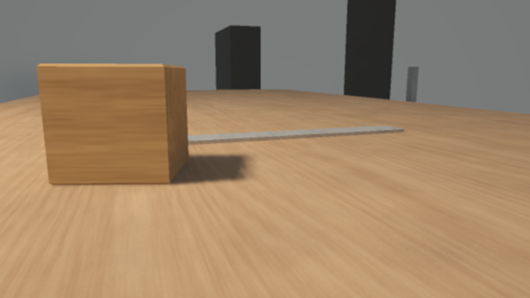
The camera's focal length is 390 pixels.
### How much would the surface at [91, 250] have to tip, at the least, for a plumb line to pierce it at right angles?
0°

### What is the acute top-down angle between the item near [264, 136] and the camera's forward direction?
70°

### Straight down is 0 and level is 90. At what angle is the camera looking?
79°

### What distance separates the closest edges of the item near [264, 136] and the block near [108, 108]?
35mm

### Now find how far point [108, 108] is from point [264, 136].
159mm

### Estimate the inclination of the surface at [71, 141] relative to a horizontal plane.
90°

